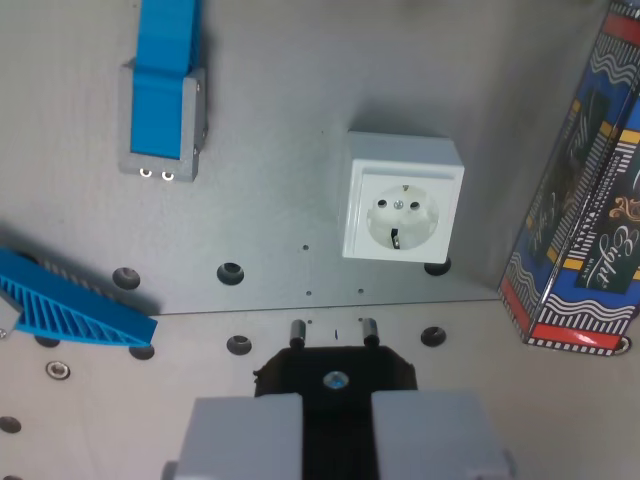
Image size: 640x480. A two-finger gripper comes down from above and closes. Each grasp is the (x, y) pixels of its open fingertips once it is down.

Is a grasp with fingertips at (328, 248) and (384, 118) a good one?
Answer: Yes

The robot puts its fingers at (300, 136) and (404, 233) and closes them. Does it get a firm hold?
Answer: No

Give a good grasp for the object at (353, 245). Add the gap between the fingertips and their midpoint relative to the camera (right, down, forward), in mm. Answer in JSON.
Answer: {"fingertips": [[326, 188], [466, 197]], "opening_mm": 83, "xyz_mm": [42, -31, 361]}

